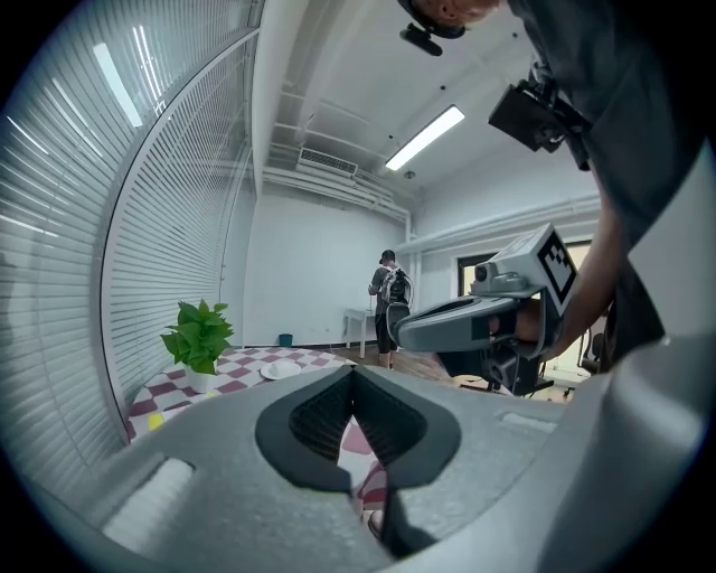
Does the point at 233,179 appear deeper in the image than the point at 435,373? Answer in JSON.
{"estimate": false}

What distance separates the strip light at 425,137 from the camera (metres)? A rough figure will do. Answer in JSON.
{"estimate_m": 1.5}

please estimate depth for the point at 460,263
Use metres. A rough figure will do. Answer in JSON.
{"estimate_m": 2.9}

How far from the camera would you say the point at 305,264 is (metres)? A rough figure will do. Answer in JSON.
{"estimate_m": 2.8}

